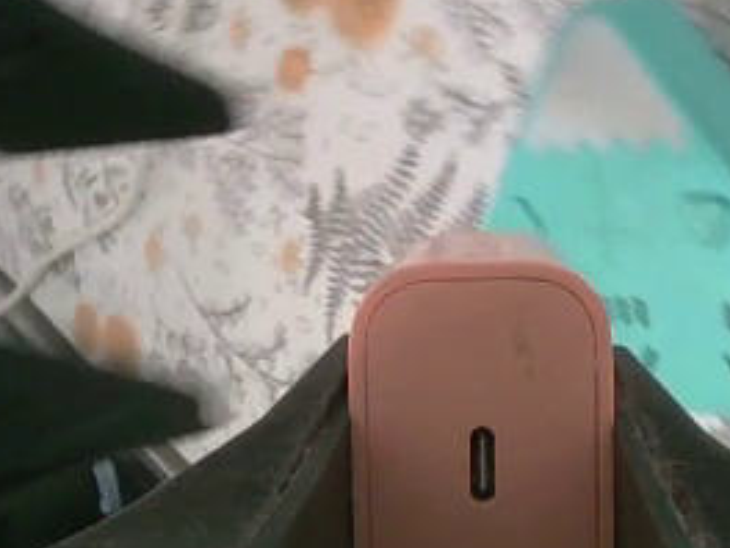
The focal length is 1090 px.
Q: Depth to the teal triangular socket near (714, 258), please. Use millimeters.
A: 278 mm or so.
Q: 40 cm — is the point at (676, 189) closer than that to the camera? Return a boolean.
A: true
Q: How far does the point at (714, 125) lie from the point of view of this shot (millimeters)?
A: The point at (714, 125) sits about 274 mm away.
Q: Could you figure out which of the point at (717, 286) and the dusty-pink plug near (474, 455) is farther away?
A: The point at (717, 286) is more distant.
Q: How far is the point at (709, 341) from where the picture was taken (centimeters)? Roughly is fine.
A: It's 29 cm away.
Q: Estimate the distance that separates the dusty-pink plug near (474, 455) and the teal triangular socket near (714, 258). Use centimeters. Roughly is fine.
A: Approximately 18 cm.
